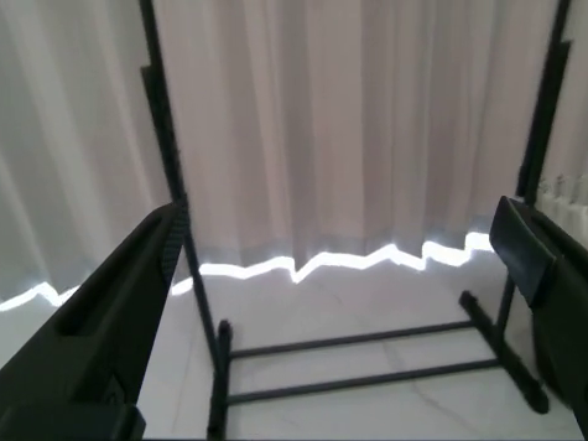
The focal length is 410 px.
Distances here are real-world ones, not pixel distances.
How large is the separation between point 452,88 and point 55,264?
4.499 ft

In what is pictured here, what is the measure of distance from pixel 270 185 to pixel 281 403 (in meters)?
0.655

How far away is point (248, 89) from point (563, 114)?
3.318ft

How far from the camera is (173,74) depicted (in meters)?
1.124

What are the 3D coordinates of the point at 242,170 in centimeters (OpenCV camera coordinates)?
(-15.9, -15.5, 125.9)

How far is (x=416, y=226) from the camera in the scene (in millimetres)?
1359

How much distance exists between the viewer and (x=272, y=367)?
101.2 centimetres

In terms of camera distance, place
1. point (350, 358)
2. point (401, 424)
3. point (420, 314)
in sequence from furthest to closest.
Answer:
point (420, 314) → point (350, 358) → point (401, 424)

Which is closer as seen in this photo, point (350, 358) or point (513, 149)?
point (350, 358)

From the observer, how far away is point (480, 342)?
103.0 cm

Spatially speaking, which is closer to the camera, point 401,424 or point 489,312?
point 401,424

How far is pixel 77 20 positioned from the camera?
3.380ft

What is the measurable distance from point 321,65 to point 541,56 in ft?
2.181

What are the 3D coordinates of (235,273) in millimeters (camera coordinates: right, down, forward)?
(-196, 181, 1383)

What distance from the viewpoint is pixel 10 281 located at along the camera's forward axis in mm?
1327

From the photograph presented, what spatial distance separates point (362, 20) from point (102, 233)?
3.370ft

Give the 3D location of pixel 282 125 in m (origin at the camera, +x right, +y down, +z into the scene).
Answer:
(-0.031, -0.280, 1.195)

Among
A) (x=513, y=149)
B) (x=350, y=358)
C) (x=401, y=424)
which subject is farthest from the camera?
(x=513, y=149)

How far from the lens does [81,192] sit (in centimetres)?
125.4

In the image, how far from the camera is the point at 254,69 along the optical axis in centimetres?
113.5

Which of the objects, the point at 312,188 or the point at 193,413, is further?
the point at 312,188

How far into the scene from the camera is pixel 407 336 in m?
1.071

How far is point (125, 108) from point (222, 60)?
0.982ft
